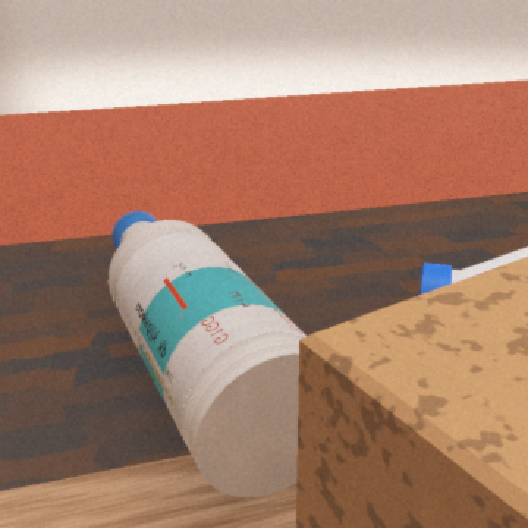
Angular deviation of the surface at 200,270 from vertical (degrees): 89
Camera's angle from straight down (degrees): 64
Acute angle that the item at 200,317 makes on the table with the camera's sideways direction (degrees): 65
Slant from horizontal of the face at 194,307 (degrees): 24
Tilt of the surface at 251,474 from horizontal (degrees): 90
